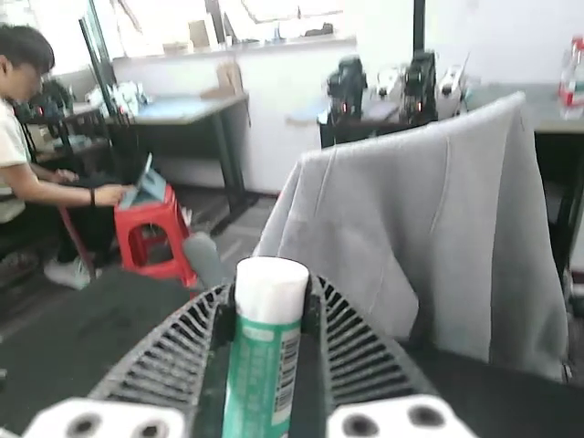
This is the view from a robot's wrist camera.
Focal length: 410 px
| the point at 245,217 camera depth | 261.3 cm |
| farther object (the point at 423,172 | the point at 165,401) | The point at 423,172 |
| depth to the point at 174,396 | 8.5 cm |
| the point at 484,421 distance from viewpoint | 42.9 cm |
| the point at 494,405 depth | 44.2 cm |
